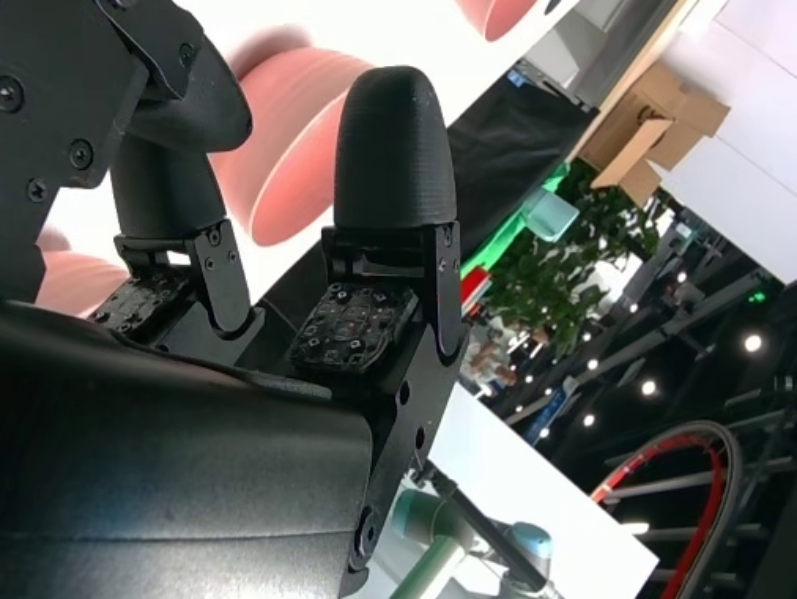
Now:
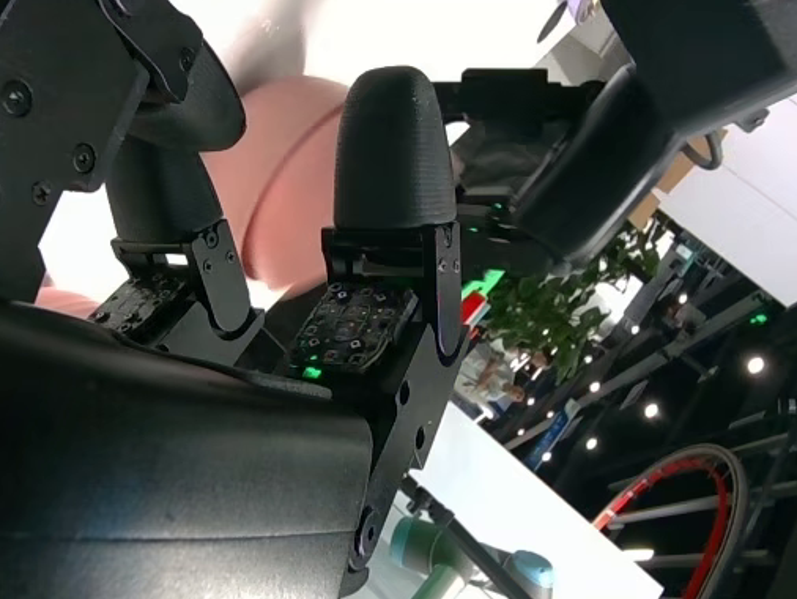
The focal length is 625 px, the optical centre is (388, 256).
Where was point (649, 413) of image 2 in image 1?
[647, 390]
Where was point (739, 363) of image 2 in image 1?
[737, 341]
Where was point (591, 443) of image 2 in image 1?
[588, 420]
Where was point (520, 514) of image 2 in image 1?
[519, 488]
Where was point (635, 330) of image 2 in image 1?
[634, 308]
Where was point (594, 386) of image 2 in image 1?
[592, 364]
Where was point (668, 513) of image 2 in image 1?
[664, 488]
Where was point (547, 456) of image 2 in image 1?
[545, 432]
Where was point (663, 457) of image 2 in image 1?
[660, 434]
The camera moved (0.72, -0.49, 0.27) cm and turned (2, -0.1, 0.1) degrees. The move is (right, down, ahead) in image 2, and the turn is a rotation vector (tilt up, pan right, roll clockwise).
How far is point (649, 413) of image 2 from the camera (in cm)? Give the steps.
Same point in image 1: (647, 390)
Lens distortion: small
Corrected for the turn = (647, 390) rotated by (-2, 0.1, -0.1) degrees = (651, 413)
Shift in x = 651 − 649 = 2 px, too small to triangulate
Estimated depth ≈ 524.5 cm
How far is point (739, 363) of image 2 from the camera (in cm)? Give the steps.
Same point in image 1: (737, 341)
Lens distortion: small
Corrected for the turn = (737, 341) rotated by (-2, 0.1, -0.1) degrees = (740, 363)
Shift in x = 740 − 739 = 1 px, too small to triangulate
Estimated depth ≈ 474.8 cm
